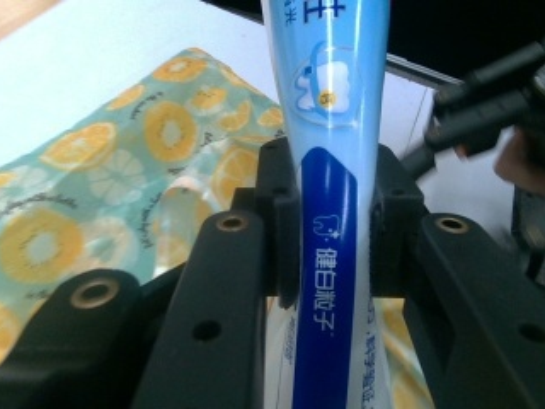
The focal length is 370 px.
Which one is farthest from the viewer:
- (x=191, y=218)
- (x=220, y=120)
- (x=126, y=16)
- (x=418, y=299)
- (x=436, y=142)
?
(x=126, y=16)

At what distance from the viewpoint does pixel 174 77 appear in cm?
31.3

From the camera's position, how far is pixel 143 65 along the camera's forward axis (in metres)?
0.374

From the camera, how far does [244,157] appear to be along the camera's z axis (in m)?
0.238

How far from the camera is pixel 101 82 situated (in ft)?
1.171

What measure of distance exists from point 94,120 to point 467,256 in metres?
0.280

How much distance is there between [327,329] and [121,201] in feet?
0.752

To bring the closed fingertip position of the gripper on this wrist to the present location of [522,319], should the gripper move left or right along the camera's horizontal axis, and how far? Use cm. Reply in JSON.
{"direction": "right", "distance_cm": 2.6}

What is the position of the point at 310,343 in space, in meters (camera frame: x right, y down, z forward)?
(0.009, 0.033, 0.088)

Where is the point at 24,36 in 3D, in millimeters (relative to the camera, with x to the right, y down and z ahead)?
(-245, -167, 381)

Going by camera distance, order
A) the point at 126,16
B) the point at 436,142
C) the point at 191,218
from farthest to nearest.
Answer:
the point at 126,16 > the point at 191,218 > the point at 436,142

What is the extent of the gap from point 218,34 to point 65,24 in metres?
0.158

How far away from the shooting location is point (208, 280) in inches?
2.55

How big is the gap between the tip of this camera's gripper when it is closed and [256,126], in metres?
0.229

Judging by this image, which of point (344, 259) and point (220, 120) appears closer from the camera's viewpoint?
point (344, 259)

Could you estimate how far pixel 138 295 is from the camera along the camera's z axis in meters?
0.066

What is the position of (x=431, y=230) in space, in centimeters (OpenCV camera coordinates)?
(3.4, 0.6, 7.6)

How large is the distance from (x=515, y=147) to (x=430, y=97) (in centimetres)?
19.8

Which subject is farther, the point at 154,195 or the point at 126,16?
the point at 126,16

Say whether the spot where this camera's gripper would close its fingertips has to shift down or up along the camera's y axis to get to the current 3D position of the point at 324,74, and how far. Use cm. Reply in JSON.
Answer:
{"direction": "up", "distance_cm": 2.6}

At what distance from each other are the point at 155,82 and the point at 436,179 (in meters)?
0.259

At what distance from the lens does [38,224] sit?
245 millimetres

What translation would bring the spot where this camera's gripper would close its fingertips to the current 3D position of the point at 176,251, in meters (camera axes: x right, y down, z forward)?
(-0.075, 0.035, 0.141)

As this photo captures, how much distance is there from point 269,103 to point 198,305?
0.987 feet

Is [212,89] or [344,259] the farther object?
[212,89]

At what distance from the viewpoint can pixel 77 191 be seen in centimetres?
25.9

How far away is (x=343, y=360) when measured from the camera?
87mm
